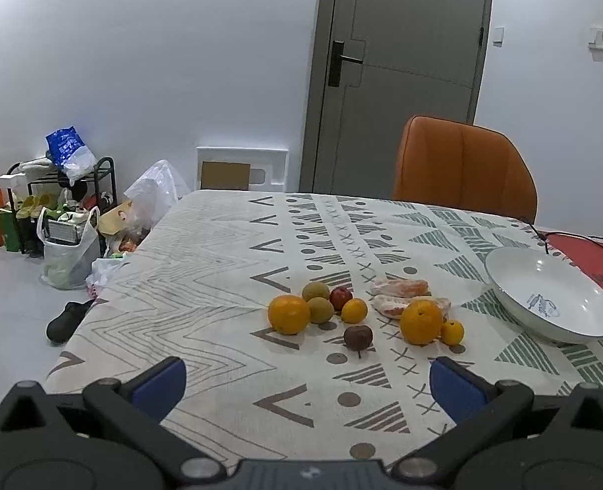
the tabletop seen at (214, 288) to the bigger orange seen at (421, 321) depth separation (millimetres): 60
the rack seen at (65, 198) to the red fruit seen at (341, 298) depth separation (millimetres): 1243
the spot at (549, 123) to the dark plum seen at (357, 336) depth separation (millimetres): 854
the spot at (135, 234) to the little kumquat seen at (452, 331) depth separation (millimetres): 1364
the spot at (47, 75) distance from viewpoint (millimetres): 1490
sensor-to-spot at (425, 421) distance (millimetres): 248
